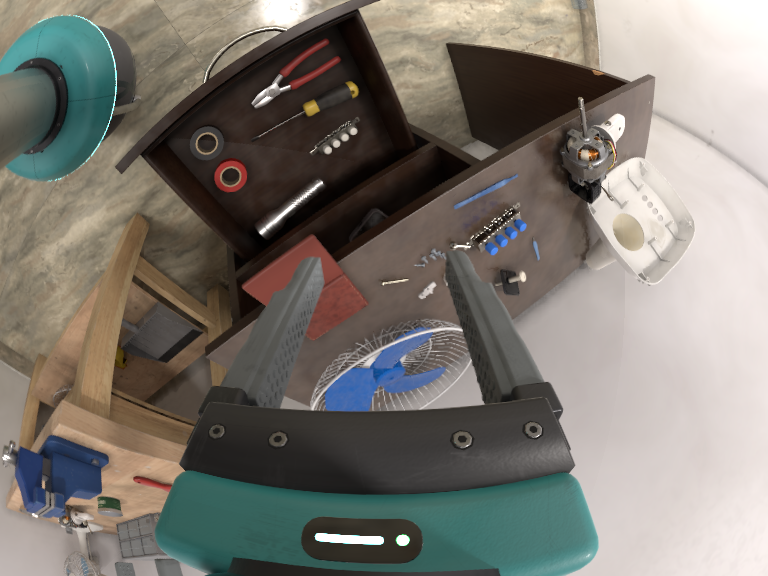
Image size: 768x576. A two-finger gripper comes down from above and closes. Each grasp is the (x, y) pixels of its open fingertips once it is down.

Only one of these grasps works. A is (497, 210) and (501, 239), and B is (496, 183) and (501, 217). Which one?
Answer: A

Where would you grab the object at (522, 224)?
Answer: [[476, 229], [480, 255]]

